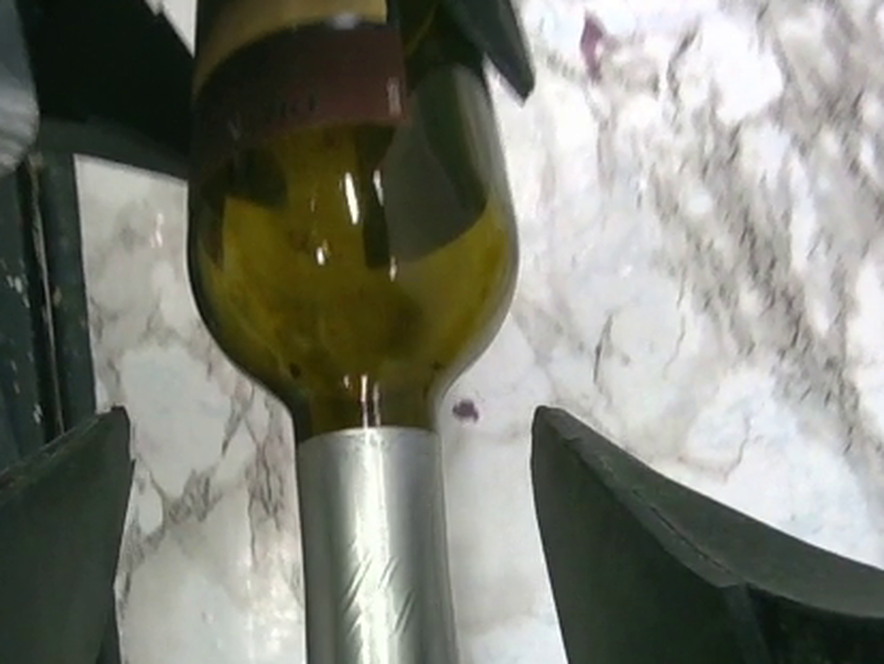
### how far till the fingertips are even with the gold-capped wine bottle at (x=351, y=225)
In centimeters, please.
3.5cm.

### Determine the left-right offset of the gold-capped wine bottle from the fingertips. In centimeters, please.
Right by 0.4cm.

